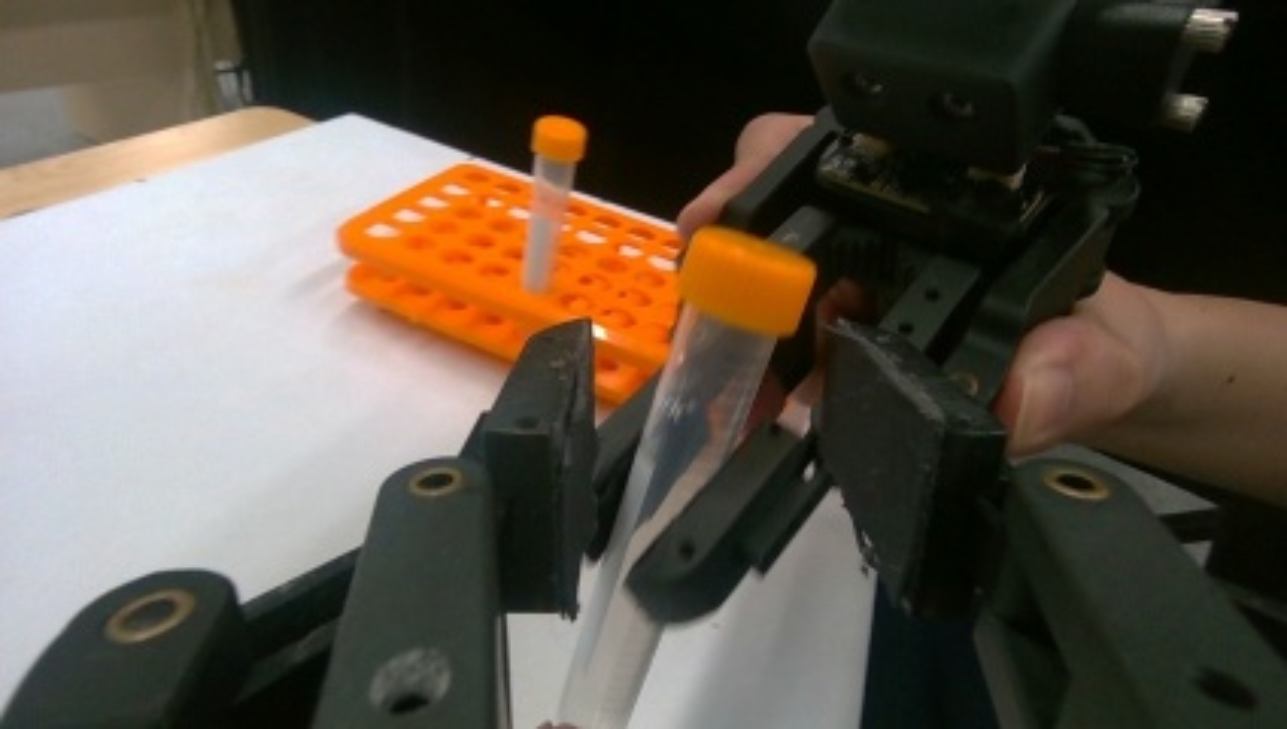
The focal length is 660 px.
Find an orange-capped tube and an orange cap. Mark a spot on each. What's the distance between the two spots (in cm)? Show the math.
Orange-capped tube: pixel (560, 135), depth ≈ 27.0 cm
Orange cap: pixel (745, 277), depth ≈ 10.2 cm
Gap across the image ≈ 9.5 cm
Depth gap = 27.0 − 10.2 = 16.8 cm
Total distance = √(gap across the image² + depth gap²) = √(9.5² + 16.8²) = 19.3 cm
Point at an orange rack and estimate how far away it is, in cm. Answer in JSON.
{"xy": [435, 241], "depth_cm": 34.3}
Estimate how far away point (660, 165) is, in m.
1.10
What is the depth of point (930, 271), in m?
0.14
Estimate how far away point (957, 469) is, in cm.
7.0
